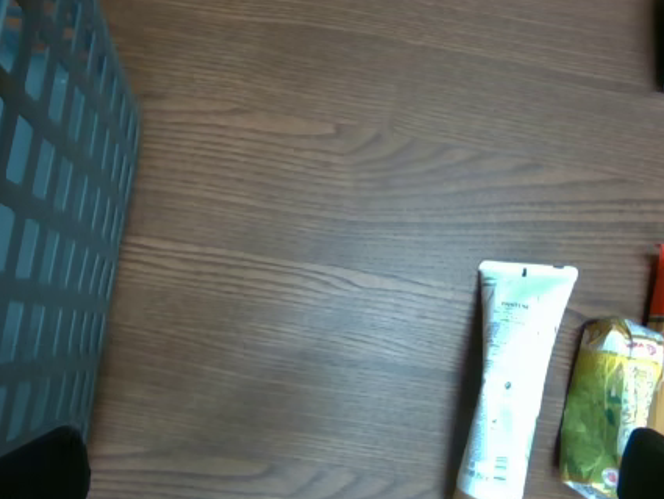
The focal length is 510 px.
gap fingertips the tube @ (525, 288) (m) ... 0.334
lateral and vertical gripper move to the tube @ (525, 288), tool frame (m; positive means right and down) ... 0.140, 0.111
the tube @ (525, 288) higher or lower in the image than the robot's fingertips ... higher
